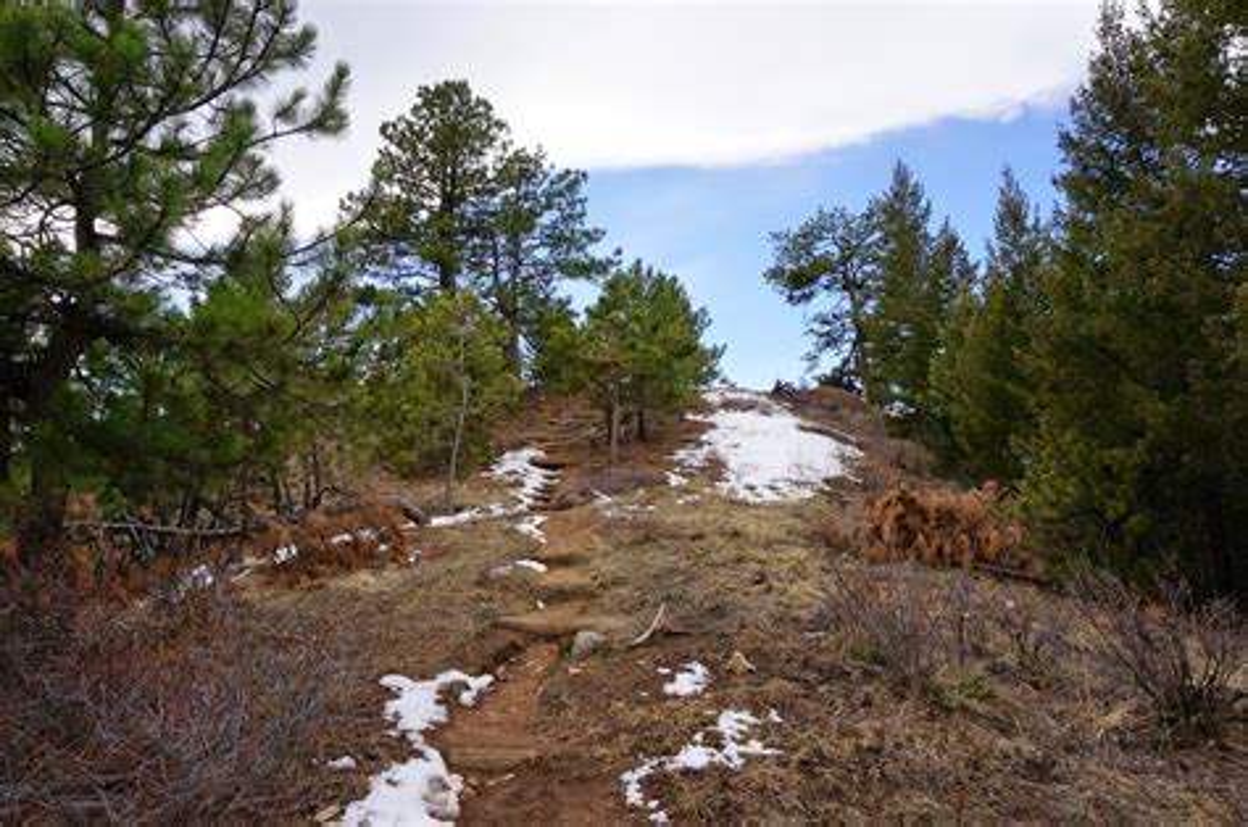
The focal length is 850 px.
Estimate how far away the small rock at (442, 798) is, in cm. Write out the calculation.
Edges: (442, 776), (442, 821)
True size ≈ 21.7 cm
Size in pixels = 821 - 776 = 45 px
Distance from the camera = focal length * true size / size in pixels = 850 * 21.7 / 45 = 409.9 cm
